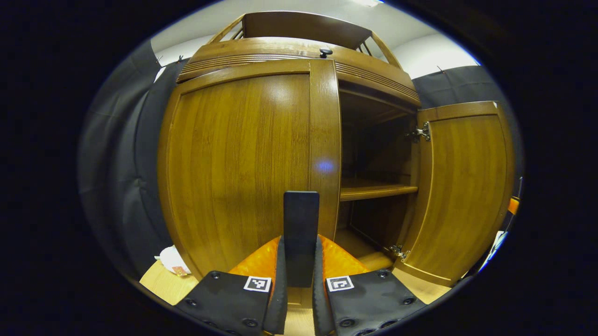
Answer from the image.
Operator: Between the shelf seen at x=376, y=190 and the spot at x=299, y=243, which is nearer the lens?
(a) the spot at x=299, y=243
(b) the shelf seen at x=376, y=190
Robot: a
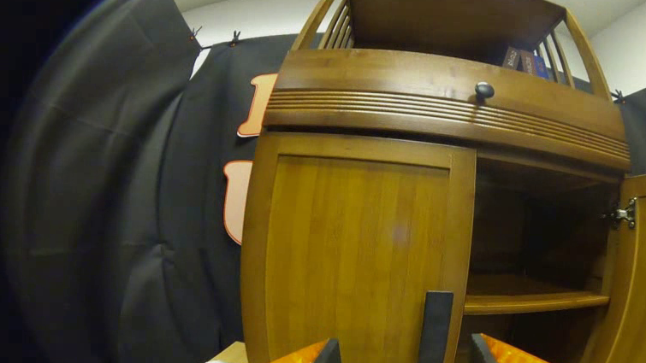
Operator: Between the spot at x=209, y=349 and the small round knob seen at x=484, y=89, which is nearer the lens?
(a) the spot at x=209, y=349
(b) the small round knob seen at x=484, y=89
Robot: b
